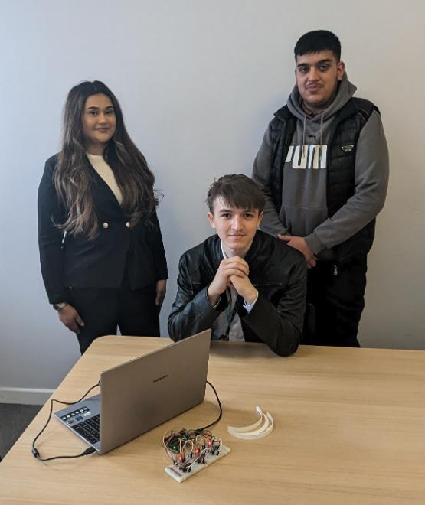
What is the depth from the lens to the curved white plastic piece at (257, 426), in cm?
114.0
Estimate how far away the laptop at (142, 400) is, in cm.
111.9
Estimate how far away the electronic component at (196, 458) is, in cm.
106.5
